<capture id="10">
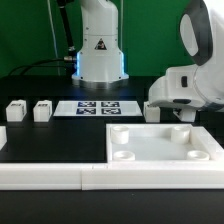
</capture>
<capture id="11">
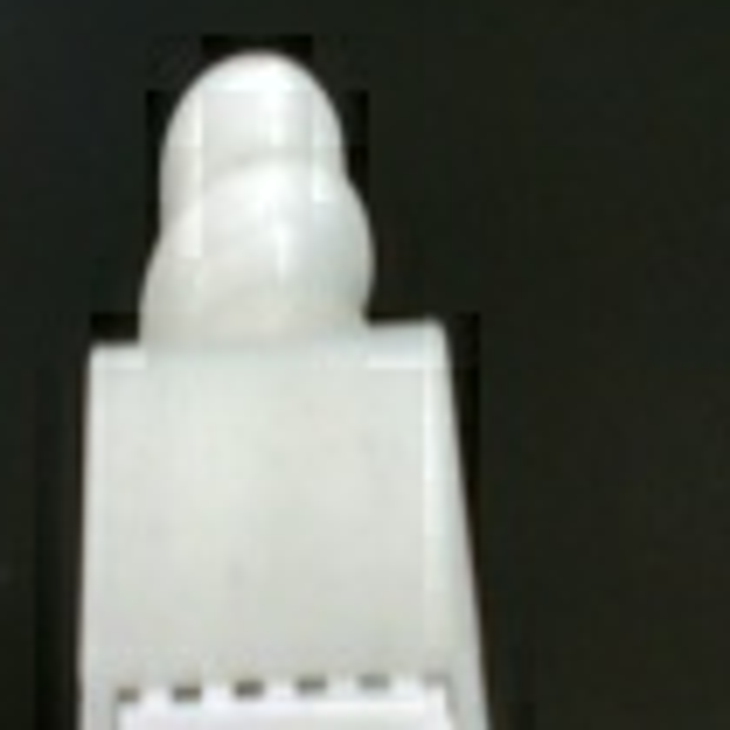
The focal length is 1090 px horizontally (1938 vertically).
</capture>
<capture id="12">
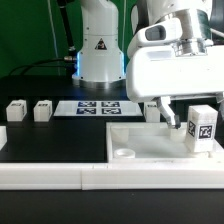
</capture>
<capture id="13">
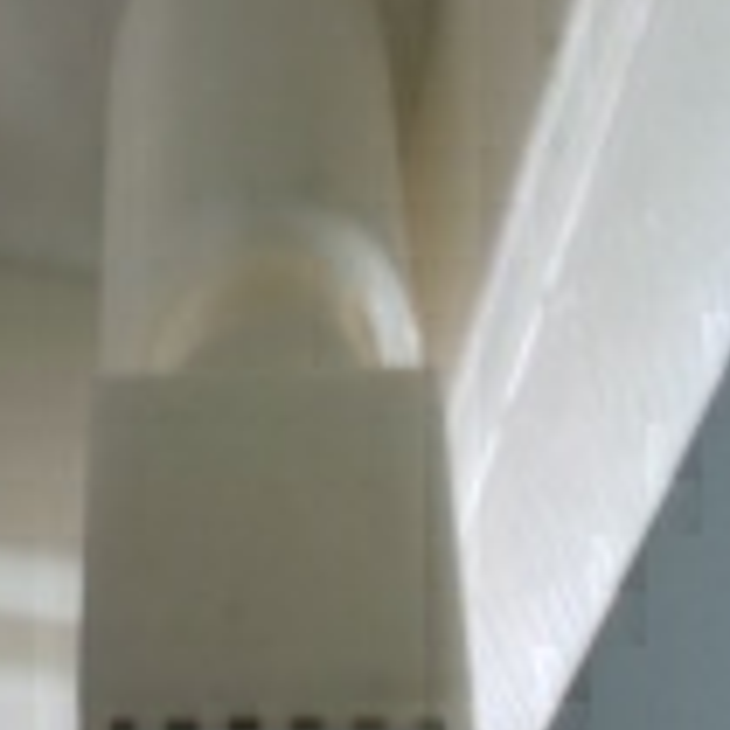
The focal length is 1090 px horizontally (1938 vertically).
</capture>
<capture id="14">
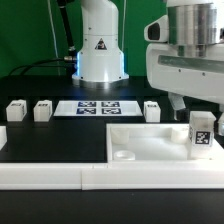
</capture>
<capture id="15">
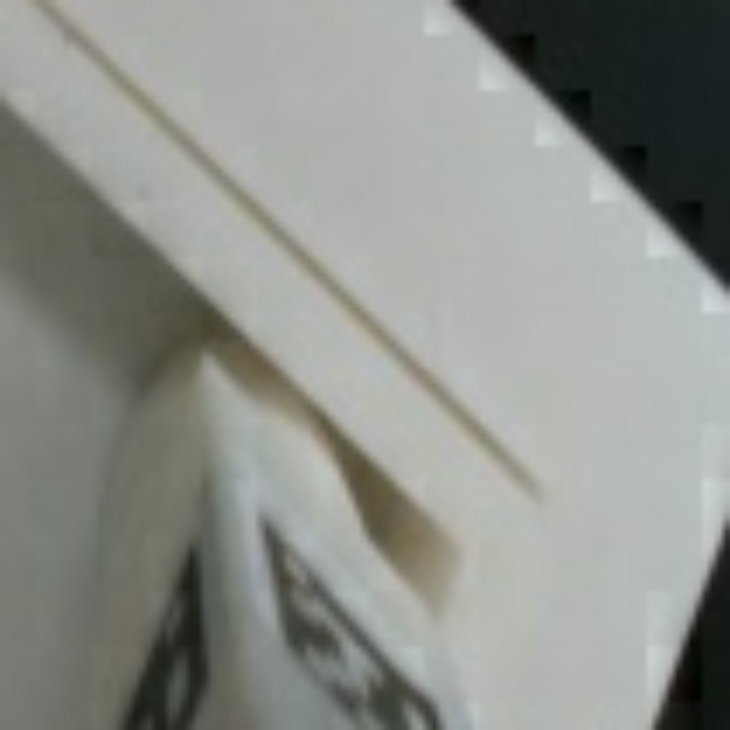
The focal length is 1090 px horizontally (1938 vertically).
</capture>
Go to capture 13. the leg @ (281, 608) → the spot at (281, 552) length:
3 millimetres.
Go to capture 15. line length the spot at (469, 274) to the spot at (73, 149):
45 millimetres.
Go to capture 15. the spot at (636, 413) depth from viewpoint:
135 millimetres.
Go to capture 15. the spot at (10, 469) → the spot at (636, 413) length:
80 millimetres.
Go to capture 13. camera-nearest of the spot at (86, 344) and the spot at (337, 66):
The spot at (337, 66).
